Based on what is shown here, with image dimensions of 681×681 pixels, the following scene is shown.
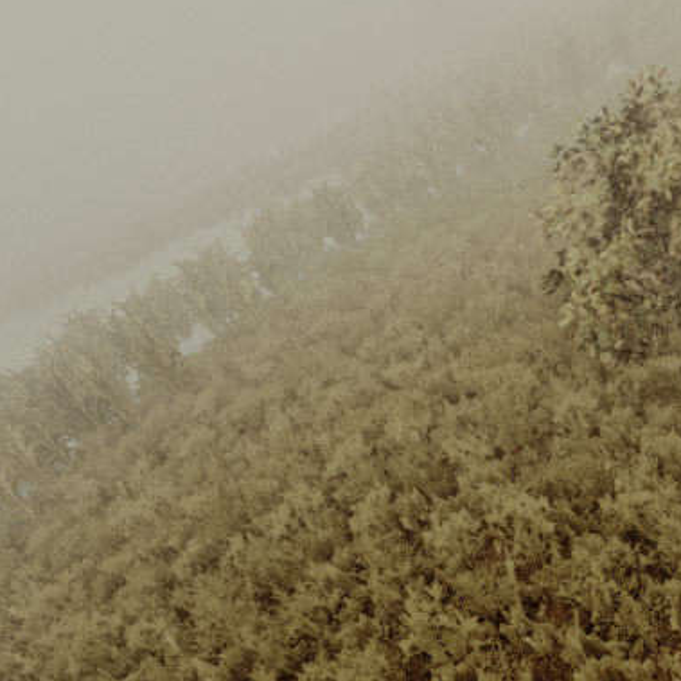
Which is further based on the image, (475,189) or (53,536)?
(475,189)

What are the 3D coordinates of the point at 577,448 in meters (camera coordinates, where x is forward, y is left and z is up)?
(5.44, -2.34, -1.07)

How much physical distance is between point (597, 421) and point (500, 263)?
4.77 metres

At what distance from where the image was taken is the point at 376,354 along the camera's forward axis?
29.3 feet

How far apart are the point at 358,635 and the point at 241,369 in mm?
6519

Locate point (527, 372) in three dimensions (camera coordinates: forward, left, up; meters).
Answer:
(6.17, -2.07, -0.37)

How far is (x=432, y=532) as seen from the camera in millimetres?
5124

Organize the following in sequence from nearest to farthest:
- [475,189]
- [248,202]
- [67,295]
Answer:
[475,189]
[248,202]
[67,295]

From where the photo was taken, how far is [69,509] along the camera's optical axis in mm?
9504

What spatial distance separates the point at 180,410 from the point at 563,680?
8573mm

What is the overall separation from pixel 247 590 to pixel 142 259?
101ft

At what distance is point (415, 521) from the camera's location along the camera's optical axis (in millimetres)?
5779

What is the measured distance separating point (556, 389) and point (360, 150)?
983 inches

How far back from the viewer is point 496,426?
594 centimetres

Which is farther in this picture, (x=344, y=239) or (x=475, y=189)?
(x=344, y=239)

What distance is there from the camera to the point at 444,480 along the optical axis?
598 centimetres

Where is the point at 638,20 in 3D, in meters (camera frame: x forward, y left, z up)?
(16.91, -8.91, 9.47)

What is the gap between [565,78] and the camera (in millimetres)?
16739

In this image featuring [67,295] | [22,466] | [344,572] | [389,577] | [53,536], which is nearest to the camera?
[389,577]

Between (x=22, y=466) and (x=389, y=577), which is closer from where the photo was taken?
(x=389, y=577)

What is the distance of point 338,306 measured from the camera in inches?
439

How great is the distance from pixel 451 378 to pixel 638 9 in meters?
15.7

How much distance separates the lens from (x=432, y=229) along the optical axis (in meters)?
12.2
